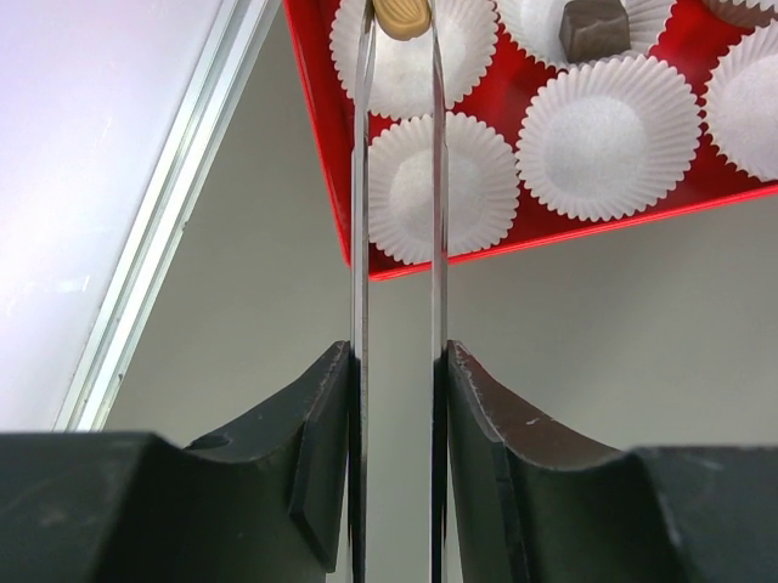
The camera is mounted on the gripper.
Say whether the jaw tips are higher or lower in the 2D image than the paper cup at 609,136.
In the 2D image, the jaw tips appear lower than the paper cup at 609,136.

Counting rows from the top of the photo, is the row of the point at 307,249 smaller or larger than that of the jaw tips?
The row number is smaller for the point at 307,249.

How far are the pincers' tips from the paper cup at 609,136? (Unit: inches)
The distance separating the paper cup at 609,136 from the fingertips is 6.4 inches.

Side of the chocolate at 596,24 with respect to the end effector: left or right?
The chocolate at 596,24 lies to the gripper's right.

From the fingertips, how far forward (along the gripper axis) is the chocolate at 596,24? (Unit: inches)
Only counting the approach direction, the chocolate at 596,24 is forward of the fingertip plane by 5.6 inches.

